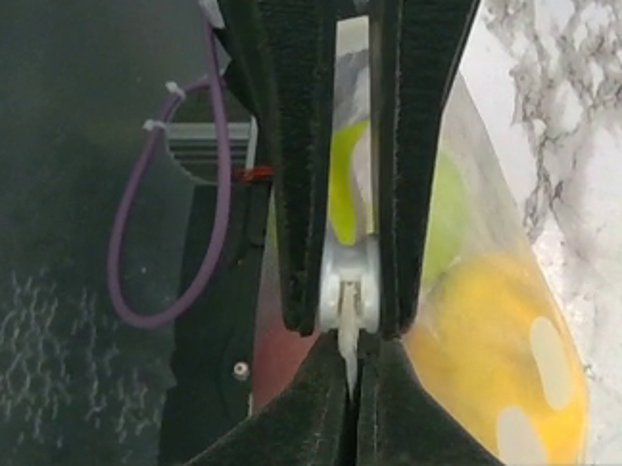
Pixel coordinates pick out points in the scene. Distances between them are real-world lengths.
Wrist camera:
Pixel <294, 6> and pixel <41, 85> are 0.568 meters apart.
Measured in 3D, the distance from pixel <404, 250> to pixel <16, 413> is 0.462 meters.
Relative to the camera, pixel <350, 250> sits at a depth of 0.113 meters.
